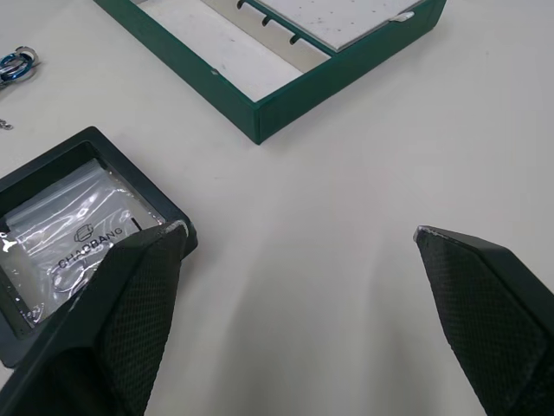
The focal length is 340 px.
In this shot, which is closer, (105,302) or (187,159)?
(105,302)

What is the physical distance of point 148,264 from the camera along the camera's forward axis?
0.074 metres

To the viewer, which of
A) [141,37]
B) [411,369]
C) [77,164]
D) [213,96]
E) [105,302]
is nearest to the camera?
[105,302]

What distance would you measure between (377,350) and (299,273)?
0.038m

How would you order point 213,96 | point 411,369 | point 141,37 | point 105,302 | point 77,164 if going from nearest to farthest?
point 105,302 < point 411,369 < point 77,164 < point 213,96 < point 141,37

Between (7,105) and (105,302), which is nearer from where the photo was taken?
(105,302)

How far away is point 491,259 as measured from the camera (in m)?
0.071

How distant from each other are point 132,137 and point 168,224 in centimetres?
9.1

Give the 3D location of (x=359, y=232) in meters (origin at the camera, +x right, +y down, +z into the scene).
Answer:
(0.035, 0.010, 0.140)

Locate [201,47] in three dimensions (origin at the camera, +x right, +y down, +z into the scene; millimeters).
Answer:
(-44, -96, 198)

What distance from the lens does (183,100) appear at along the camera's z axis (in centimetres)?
18.1

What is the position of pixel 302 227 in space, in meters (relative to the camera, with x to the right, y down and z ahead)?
(0.011, 0.008, 0.141)

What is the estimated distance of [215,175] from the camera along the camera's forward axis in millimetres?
155

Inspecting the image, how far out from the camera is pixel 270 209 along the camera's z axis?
14.6 centimetres

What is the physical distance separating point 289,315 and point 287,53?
0.139 meters

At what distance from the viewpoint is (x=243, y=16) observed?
7.68 inches

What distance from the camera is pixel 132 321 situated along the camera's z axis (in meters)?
0.065

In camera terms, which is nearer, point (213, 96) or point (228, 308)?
point (228, 308)

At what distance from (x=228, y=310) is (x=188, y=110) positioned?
108 millimetres

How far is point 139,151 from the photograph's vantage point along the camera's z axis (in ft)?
0.530

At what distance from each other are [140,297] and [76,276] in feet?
0.232

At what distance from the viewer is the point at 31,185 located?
0.135 m
